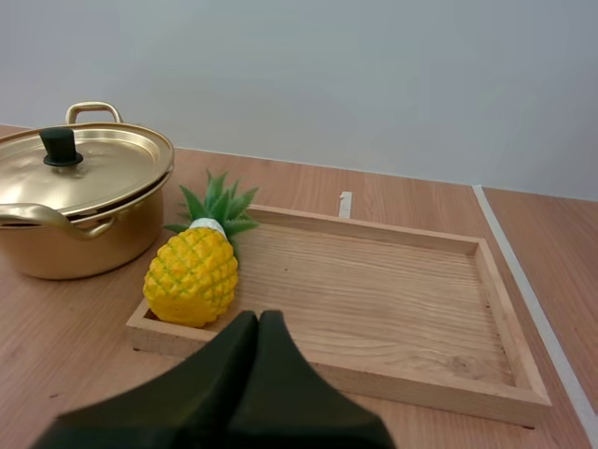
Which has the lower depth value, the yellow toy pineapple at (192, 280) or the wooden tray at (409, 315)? yellow toy pineapple
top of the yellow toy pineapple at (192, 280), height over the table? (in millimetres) 68
